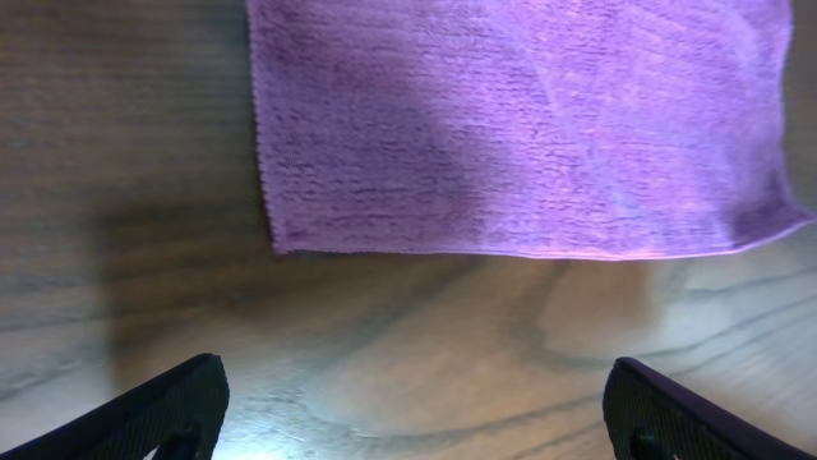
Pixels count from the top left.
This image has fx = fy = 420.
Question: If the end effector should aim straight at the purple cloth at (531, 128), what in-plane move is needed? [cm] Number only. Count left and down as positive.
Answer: (-4.9, -3.6)

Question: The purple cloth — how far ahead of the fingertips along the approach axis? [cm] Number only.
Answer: 9.8

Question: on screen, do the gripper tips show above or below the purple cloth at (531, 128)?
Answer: below

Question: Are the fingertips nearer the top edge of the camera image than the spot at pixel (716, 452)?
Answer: yes

